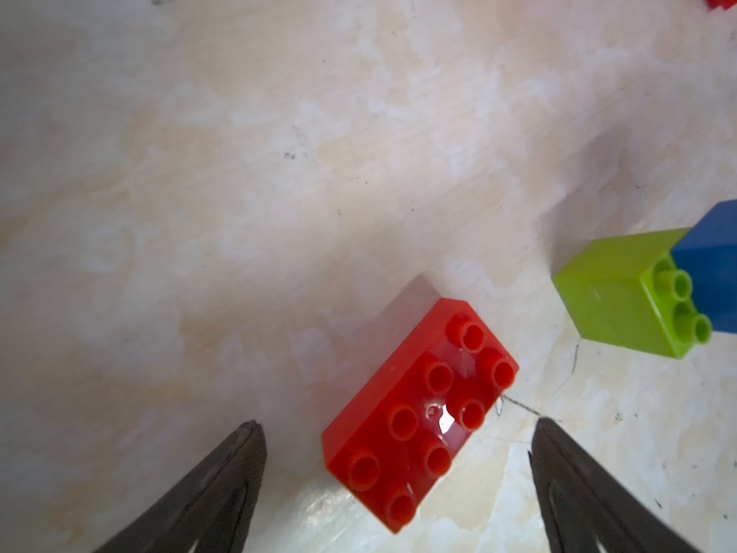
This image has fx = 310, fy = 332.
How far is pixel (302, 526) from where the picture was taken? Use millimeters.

It's 108 mm away.

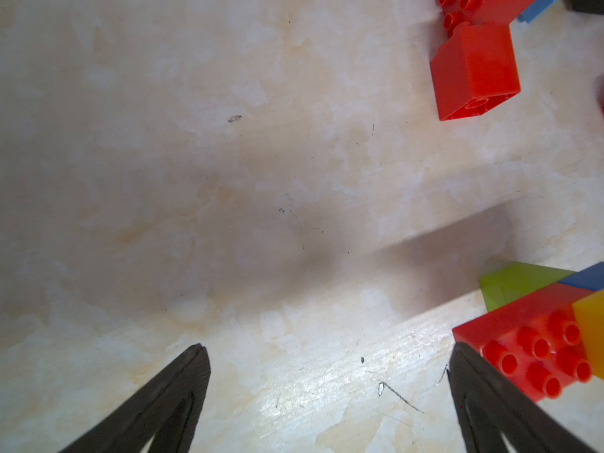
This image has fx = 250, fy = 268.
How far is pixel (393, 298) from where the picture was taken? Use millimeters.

It's 159 mm away.

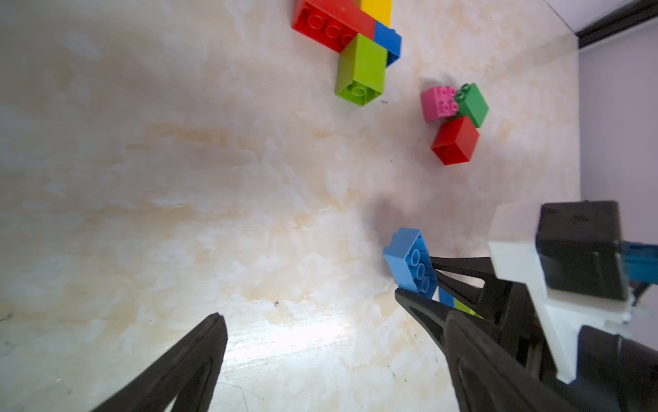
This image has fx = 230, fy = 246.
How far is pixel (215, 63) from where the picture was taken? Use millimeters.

It's 165 mm away.

